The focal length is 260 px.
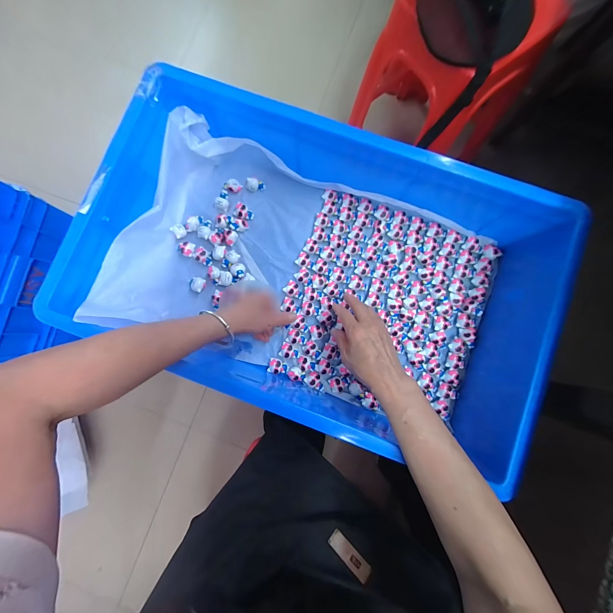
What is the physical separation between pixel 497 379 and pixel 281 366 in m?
0.376

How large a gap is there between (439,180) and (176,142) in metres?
0.490

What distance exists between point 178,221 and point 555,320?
600mm

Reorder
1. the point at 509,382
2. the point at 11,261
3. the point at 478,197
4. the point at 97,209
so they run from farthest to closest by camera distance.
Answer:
the point at 11,261, the point at 478,197, the point at 509,382, the point at 97,209

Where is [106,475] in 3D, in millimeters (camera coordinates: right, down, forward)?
(-728, 614, 948)

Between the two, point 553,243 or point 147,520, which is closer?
point 553,243

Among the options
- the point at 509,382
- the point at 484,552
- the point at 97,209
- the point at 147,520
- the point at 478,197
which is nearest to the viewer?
the point at 484,552

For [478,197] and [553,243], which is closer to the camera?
[553,243]

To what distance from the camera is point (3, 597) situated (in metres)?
0.121

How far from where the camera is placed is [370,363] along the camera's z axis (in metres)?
0.333

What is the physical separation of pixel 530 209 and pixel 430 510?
455mm

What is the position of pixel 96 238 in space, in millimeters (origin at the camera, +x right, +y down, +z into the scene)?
(-300, -97, 373)

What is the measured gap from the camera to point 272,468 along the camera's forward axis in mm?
436

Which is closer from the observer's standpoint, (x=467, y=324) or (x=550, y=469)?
(x=467, y=324)

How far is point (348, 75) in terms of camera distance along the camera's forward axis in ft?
3.760

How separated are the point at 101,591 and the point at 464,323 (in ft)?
4.682

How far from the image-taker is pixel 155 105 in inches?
15.24

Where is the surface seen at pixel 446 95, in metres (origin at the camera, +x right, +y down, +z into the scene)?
(0.323, -0.486, 0.601)

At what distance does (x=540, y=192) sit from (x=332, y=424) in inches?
18.21

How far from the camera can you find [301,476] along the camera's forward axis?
43.6 cm

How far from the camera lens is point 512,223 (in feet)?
1.455

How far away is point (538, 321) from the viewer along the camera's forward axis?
35.4cm

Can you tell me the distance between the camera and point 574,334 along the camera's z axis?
37.8cm
